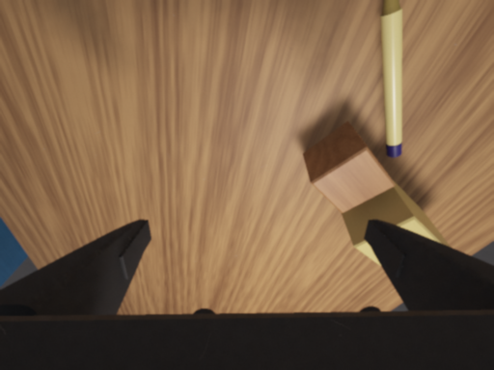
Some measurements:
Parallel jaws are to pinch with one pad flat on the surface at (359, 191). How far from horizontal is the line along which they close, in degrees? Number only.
90
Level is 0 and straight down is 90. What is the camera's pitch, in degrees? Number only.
51
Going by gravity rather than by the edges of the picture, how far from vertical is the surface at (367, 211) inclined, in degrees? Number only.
0
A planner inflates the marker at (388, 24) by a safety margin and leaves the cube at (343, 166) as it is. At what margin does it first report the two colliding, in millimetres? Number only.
8
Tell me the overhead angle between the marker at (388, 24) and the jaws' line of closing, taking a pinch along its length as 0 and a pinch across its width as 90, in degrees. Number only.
66
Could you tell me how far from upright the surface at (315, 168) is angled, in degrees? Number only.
0
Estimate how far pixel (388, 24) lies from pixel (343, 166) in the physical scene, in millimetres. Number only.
87
